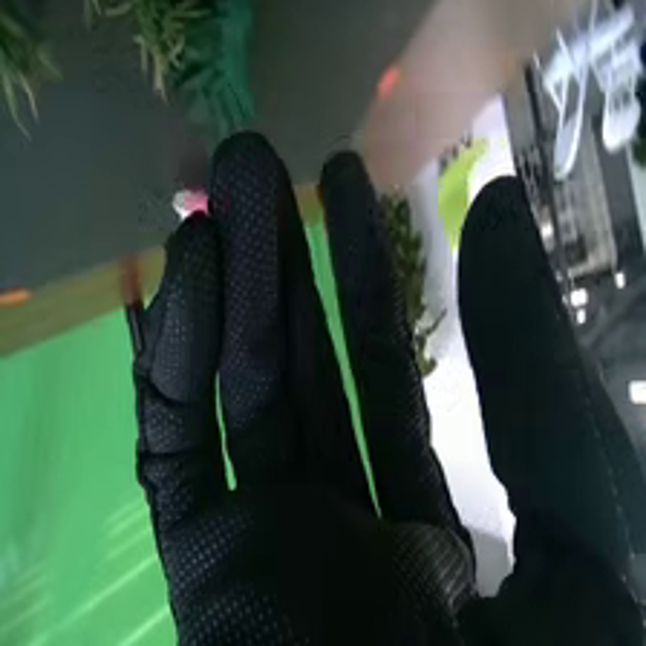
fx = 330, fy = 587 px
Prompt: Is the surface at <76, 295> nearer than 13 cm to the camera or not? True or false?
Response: False

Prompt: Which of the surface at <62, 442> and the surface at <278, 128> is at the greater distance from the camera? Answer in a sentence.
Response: In terms of distance to the camera, between the surface at <62, 442> and the surface at <278, 128> the larger belongs to the surface at <62, 442>.

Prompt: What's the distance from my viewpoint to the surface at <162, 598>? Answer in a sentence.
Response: In this image, the depth of the surface at <162, 598> is roughly 110.2 cm.

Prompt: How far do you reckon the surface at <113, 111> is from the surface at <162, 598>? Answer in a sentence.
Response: The straight-line distance between the surface at <113, 111> and the surface at <162, 598> is 119.1 cm.

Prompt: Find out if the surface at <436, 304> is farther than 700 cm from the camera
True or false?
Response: False

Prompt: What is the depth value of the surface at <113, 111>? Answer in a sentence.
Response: The z-distance from the camera to the surface at <113, 111> is 17.1 cm.

